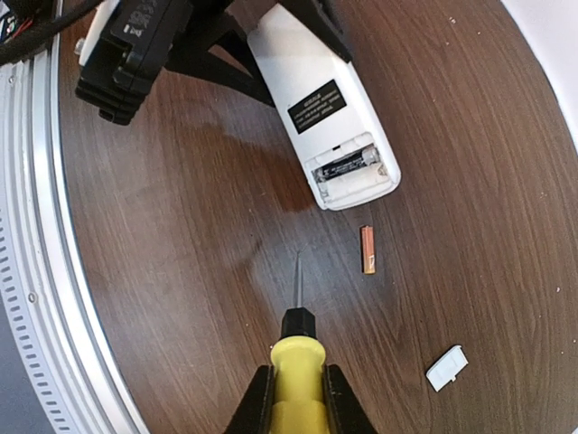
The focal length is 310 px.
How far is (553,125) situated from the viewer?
0.347 meters

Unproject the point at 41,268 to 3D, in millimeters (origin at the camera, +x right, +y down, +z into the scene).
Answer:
(-261, 56, 240)

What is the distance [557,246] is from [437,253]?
8.95 inches

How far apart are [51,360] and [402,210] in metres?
0.405

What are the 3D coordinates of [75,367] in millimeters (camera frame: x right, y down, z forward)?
(-225, 157, 234)

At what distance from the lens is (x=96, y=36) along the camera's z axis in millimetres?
71

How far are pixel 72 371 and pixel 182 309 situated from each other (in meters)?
0.152

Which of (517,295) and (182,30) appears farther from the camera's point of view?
(517,295)

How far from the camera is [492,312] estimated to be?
11.62 inches

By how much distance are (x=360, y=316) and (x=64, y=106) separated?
1.275 feet

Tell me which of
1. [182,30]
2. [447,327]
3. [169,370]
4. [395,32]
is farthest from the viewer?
[395,32]

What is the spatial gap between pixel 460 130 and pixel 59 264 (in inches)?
18.21

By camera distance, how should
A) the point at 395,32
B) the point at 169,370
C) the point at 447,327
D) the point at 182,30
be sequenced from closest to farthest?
the point at 182,30 → the point at 169,370 → the point at 447,327 → the point at 395,32

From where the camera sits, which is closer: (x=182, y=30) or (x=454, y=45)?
(x=182, y=30)

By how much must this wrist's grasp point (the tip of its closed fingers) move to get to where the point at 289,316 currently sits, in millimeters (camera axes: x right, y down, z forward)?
(-3, -17, 20)

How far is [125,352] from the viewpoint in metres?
0.245

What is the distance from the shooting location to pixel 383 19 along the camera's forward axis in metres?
0.321

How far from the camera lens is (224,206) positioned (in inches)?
10.74

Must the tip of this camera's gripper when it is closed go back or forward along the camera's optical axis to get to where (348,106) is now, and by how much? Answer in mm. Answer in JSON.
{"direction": "forward", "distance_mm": 61}

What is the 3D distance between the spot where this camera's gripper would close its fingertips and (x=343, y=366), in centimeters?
20.4

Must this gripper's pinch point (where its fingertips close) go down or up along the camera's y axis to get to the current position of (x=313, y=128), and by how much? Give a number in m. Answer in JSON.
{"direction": "up", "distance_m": 0.104}

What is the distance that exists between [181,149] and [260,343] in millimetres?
194

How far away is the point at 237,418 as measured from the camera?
0.061 m

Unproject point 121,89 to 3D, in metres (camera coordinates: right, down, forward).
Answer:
(-0.054, -0.040, 0.081)

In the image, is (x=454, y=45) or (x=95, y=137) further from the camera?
(x=454, y=45)

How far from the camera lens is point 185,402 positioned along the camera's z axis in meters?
0.246

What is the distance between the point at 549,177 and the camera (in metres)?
0.331
